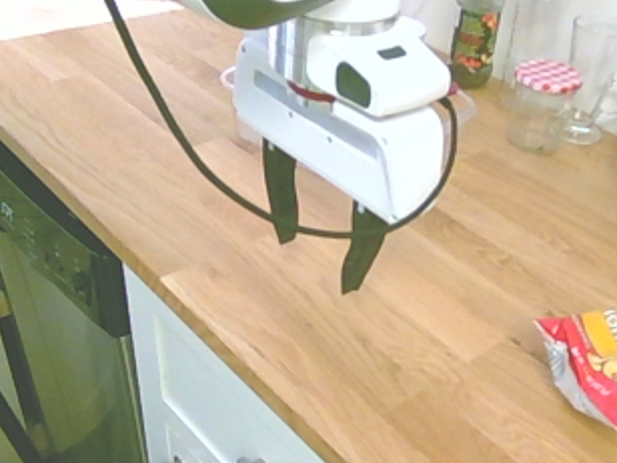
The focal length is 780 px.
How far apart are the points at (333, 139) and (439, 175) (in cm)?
8.1
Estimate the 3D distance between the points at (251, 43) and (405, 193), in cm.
17.8
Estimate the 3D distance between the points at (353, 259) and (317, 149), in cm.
8.8
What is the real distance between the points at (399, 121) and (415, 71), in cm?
3.4
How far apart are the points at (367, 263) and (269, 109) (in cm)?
14.0
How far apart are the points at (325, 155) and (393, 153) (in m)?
0.080
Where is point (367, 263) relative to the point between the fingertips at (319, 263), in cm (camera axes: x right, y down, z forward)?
4.1, 0.1, -4.4
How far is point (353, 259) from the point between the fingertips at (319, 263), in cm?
6.5
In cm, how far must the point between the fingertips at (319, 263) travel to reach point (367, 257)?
6.5
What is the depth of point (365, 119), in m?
0.504
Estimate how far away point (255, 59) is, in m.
0.586
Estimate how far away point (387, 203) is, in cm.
53.1
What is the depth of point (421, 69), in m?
0.502
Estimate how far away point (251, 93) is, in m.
0.606
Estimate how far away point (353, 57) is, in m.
0.491
